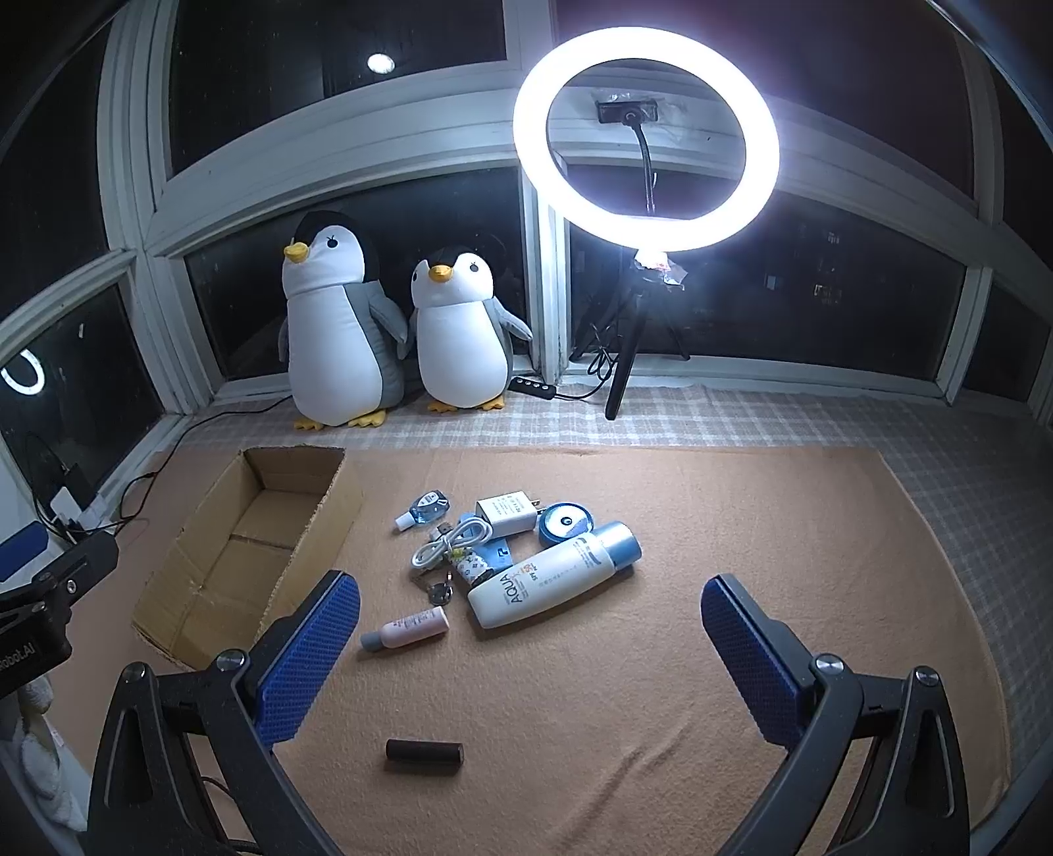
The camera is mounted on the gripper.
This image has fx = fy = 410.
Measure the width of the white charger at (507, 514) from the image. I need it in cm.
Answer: 4.7 centimetres
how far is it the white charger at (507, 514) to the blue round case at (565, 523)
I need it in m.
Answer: 0.054 metres
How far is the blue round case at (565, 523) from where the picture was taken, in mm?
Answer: 366 millimetres
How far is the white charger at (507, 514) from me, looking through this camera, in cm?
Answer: 35.9 centimetres
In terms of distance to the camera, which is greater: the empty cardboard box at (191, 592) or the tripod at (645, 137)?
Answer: the tripod
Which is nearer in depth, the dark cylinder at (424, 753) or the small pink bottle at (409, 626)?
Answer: the dark cylinder
